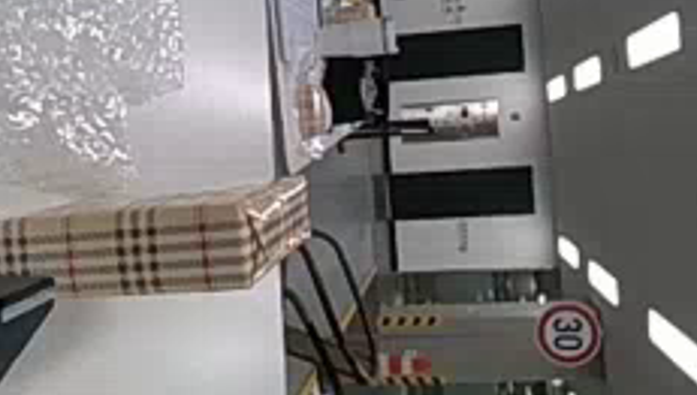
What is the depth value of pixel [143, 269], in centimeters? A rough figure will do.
Approximately 23 centimeters.

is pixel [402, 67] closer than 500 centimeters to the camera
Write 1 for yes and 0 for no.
0

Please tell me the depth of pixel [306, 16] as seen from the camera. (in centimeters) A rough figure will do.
140 centimeters.

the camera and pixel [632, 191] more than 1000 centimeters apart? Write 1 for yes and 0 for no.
0

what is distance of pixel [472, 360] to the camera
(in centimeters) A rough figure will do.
I'd estimate 804 centimeters.

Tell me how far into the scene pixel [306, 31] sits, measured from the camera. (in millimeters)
Approximately 1386 millimeters.

